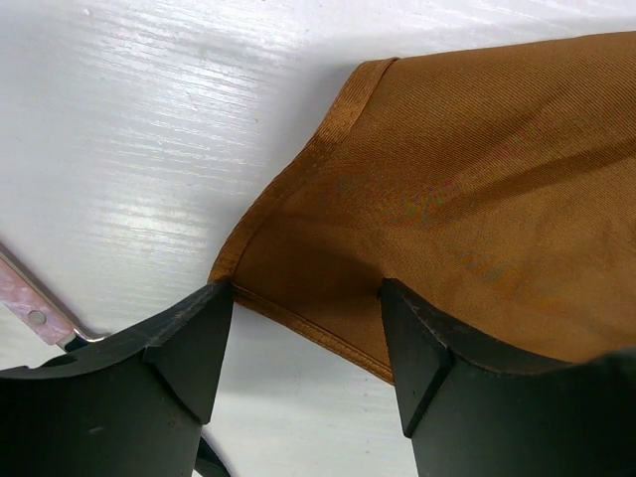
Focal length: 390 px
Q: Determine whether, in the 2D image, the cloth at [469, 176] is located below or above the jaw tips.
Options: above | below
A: above
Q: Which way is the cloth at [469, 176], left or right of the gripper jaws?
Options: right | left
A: right
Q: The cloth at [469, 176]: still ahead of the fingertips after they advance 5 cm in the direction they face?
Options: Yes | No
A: No
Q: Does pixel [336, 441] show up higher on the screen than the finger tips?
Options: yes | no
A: no
